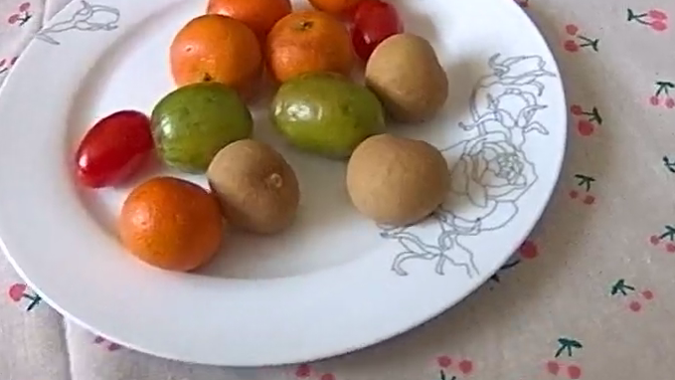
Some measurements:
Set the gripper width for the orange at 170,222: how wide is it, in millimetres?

30 millimetres

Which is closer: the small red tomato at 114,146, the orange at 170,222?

The orange

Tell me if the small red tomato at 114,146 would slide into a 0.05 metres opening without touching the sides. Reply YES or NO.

YES

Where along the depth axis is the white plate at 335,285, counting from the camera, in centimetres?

20.8 centimetres

